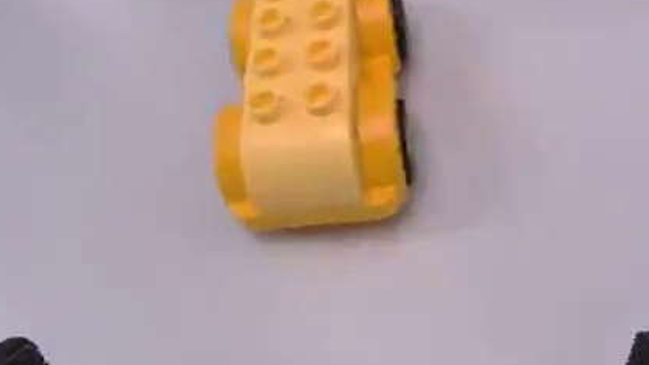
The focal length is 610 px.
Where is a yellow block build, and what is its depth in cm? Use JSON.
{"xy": [311, 150], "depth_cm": 16.8}
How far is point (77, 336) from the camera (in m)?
0.197
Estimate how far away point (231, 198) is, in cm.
18.3
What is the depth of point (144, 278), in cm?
20.2
